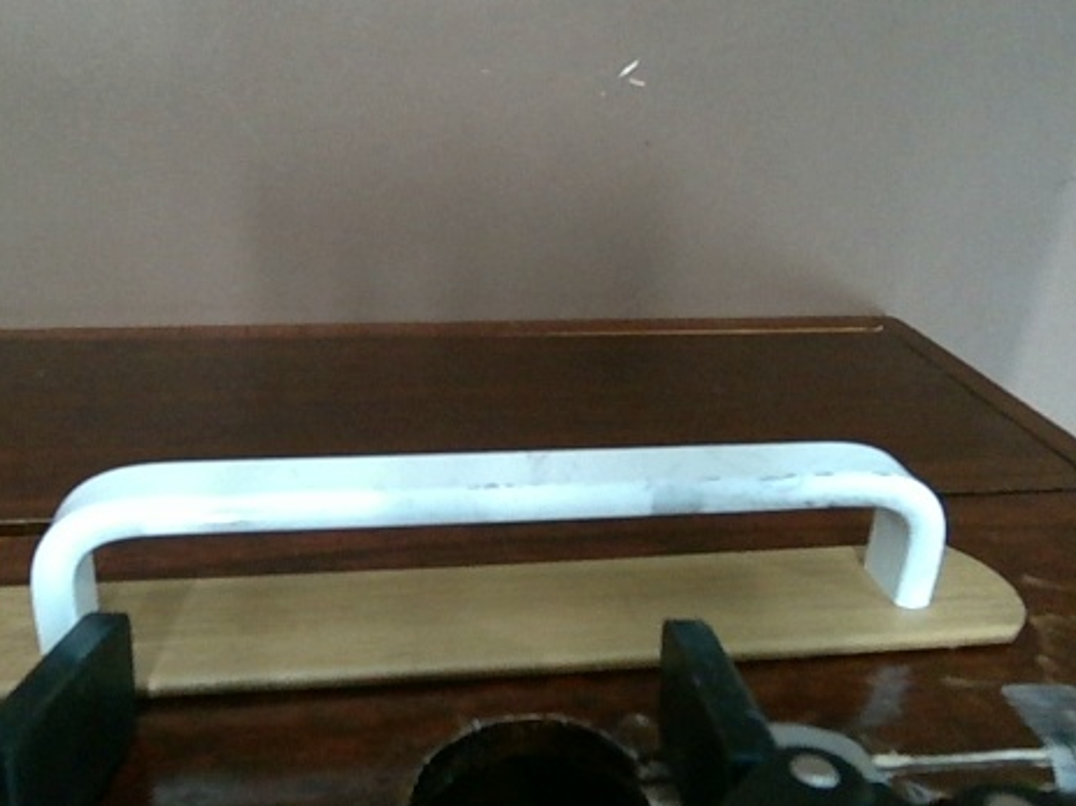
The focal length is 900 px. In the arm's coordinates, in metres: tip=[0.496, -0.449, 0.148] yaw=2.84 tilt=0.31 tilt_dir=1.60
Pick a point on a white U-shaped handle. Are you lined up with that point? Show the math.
White U-shaped handle: pixel (477, 493)
Where the gripper would land: (394, 668)
Gap right in the picture ≈ 0.016 m
Gap up in the picture ≈ 0.034 m
Picture right, in the arm's axes = (cos(yaw), sin(yaw)) = (cos(2.84), sin(2.84)) = (-0.955, 0.297)
Picture up, in the arm's axes = (-sin(yaw), cos(yaw)) = (-0.297, -0.955)
Move = gap right · picture right + gap up · picture up = 0.016 · (-0.955, 0.297) + 0.034 · (-0.297, -0.955) = (-0.025, -0.028) m
Goal = tip + move = (0.496, -0.449) + (-0.025, -0.028) = (0.471, -0.477) m
Length of the move = √((-0.025)² + (-0.028)²) = 0.038 m
Lined up (within 0.02 m)? 0.038 ≥ 0.02, so no
